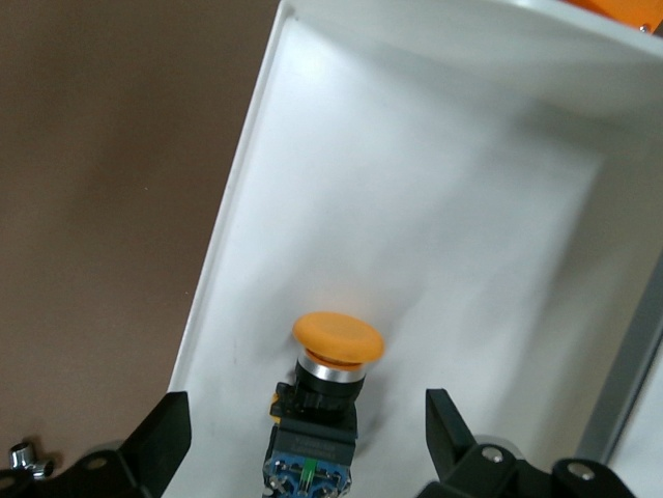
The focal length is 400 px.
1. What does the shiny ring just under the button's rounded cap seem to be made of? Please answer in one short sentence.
It seems to be made of silvery metal.
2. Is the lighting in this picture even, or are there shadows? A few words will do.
Uneven, with soft shadows
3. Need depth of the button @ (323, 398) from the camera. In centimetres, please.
15.7 centimeters
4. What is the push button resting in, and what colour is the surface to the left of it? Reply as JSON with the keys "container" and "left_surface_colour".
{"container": "white tray or bin", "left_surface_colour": "brown"}
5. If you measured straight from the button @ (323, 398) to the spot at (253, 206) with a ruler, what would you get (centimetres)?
8.4 centimeters
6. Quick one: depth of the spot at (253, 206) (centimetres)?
17.3 centimeters
